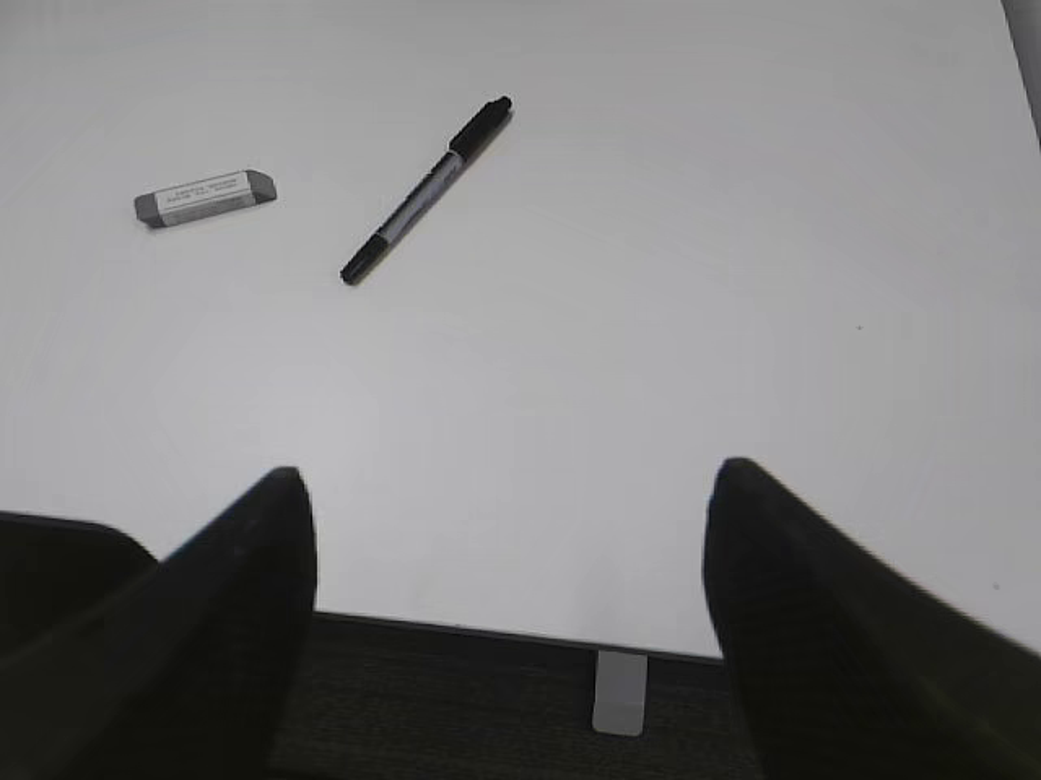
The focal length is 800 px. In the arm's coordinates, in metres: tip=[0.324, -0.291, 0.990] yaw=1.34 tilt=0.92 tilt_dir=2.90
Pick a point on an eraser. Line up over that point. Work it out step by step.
Eraser: at (189, 202)
Going straight down, the gripper lands at: (498, 753)
Error right in the image ~ -0.150 m
Error up in the image ~ 0.216 m
Image right, in the arm's axes = (cos(yaw), sin(yaw)) = (cos(1.34), sin(1.34)) = (0.229, 0.973)
Image up, in the arm's axes = (-sin(yaw), cos(yaw)) = (-0.973, 0.229)
Move = error right * image right + error up * image up = -0.150 * (0.229, 0.973) + 0.216 * (-0.973, 0.229) = (-0.245, -0.096) m
Target = tip + move = (0.324, -0.291) + (-0.245, -0.096) = (0.079, -0.387) m
Length of the move = sqrt((-0.245)**2 + (-0.096)**2) = 0.263 m
Lined up to begin with (within 0.02 m)? 0.263 >= 0.02, so no
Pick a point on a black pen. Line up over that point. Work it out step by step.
Black pen: at (493, 114)
Going straight down, the gripper lands at: (498, 753)
Error right in the image ~ -0.005 m
Error up in the image ~ 0.278 m
Image right, in the arm's axes = (cos(yaw), sin(yaw)) = (cos(1.34), sin(1.34)) = (0.229, 0.973)
Image up, in the arm's axes = (-sin(yaw), cos(yaw)) = (-0.973, 0.229)
Move = error right * image right + error up * image up = -0.005 * (0.229, 0.973) + 0.278 * (-0.973, 0.229) = (-0.272, 0.059) m
Target = tip + move = (0.324, -0.291) + (-0.272, 0.059) = (0.052, -0.232) m
Length of the move = sqrt((-0.272)**2 + 0.059**2) = 0.278 m
Lined up to begin with (within 0.02 m)? 0.278 >= 0.02, so no
